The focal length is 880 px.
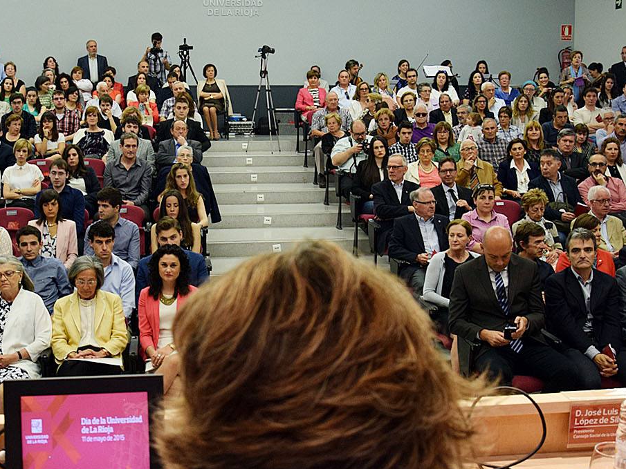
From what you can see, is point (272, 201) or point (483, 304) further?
point (272, 201)

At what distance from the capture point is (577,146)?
893 centimetres

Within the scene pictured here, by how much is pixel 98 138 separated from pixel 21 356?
493cm

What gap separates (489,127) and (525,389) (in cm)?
459

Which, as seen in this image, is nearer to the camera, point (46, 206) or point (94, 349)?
point (94, 349)

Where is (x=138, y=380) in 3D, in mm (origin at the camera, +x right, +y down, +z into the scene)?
(-387, 326, 1938)

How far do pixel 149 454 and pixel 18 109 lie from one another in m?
8.37

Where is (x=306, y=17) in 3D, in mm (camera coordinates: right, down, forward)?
(-99, -3296, 13449)

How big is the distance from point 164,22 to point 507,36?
211 inches

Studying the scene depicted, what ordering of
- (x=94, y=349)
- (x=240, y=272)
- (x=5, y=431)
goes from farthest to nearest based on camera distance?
1. (x=94, y=349)
2. (x=5, y=431)
3. (x=240, y=272)

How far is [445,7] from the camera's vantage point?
13954mm

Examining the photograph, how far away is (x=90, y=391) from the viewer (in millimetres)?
1918

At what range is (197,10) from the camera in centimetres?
1312

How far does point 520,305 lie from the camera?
15.3ft

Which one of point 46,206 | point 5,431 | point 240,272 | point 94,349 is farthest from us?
point 46,206

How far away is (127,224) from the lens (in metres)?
6.32

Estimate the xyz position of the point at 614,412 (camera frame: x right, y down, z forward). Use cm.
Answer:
(75, 44, 230)

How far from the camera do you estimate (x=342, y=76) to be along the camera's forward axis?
1159 cm

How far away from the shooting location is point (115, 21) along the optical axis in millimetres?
12984

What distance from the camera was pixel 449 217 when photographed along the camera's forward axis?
23.2 ft

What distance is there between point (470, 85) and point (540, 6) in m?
2.74

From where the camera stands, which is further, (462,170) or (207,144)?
(207,144)

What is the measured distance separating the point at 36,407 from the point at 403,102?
8.50 metres
